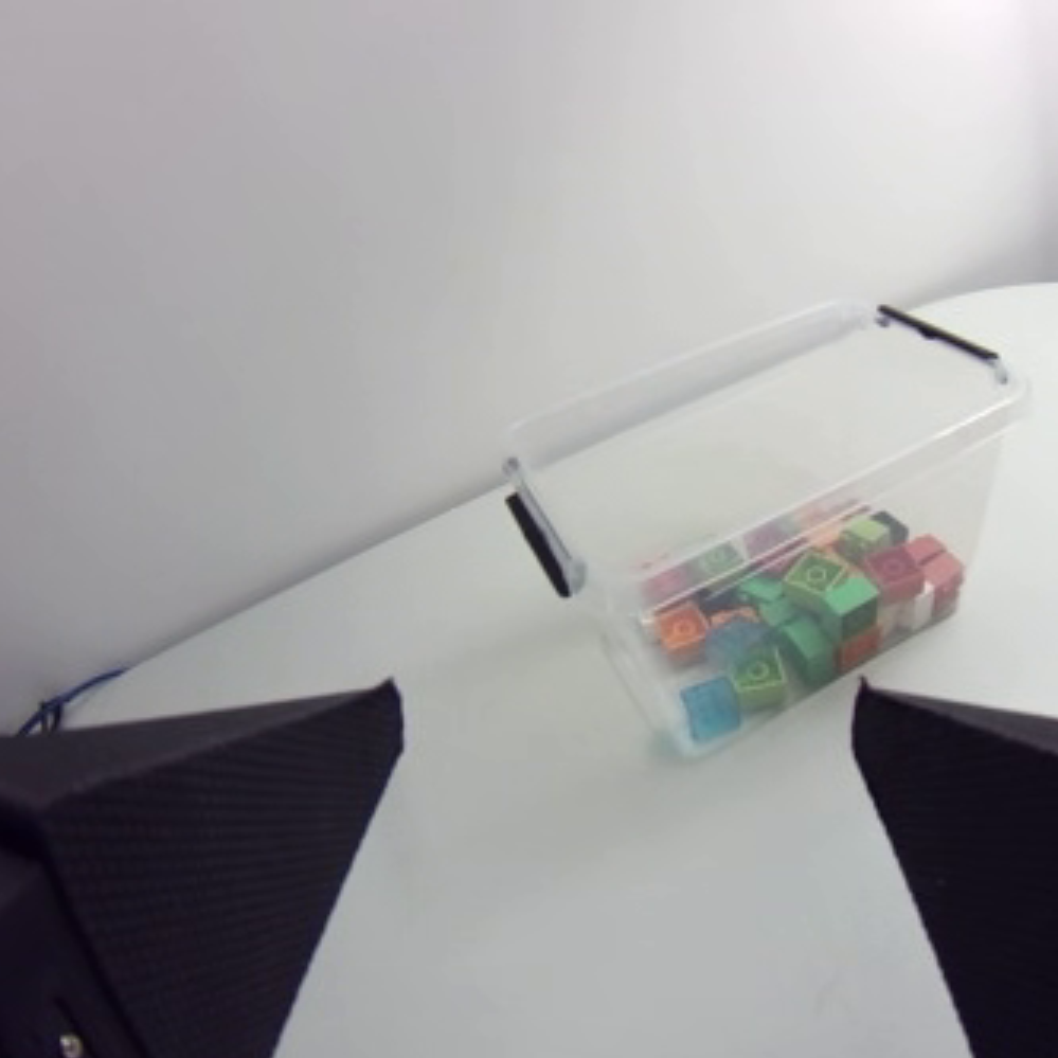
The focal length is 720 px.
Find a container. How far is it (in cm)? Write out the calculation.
Location: (751, 494)
Opposite edges: (714, 347), (878, 652)
Apparent size = sqrt((878 - 714)^2 + (652 - 347)^2) = 346 px
Actual size: about 23.0 cm
Depth = focal length * actual size / apparent size = 720 * 23.0 / 346 = 47.9 cm
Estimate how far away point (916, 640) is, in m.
0.46
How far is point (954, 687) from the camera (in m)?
0.42
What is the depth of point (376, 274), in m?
0.59
